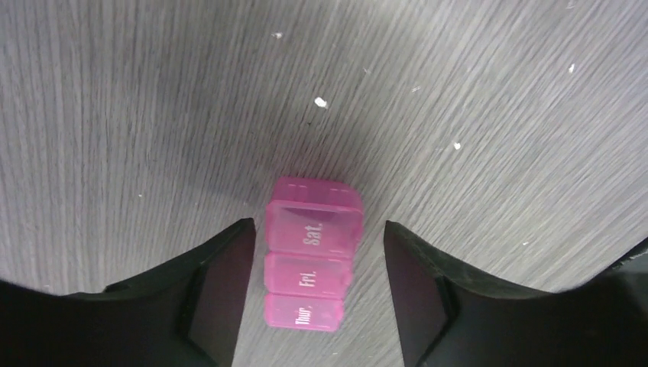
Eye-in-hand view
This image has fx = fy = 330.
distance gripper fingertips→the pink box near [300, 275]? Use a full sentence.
Measured at the fingertips, my distance to the pink box near [300, 275] is 2.5 centimetres.
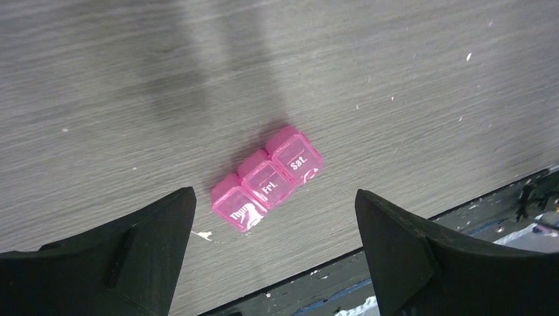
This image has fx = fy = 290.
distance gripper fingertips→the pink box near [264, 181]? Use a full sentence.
Measured at the fingertips, my distance to the pink box near [264, 181] is 6.0 centimetres.
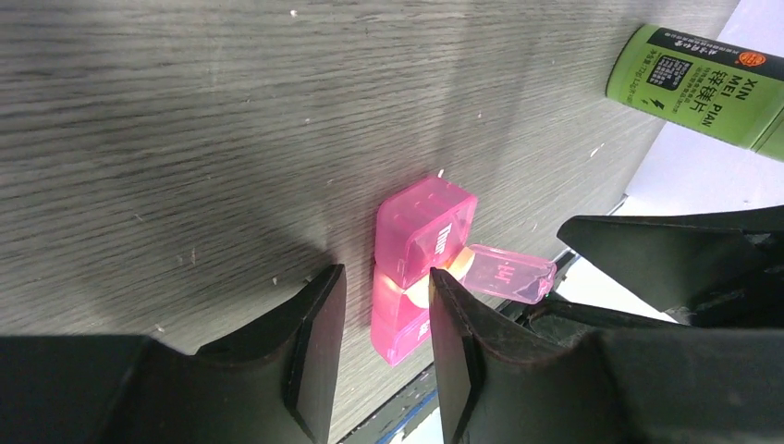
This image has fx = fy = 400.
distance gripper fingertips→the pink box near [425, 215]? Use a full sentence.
Measured at the fingertips, my distance to the pink box near [425, 215] is 2.8 centimetres.
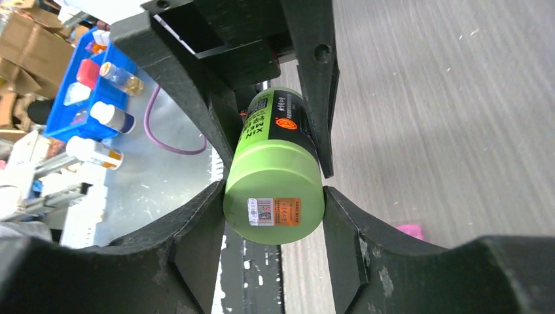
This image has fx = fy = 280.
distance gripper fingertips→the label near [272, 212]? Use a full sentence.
Measured at the fingertips, my distance to the label near [272, 212] is 1.7 centimetres.
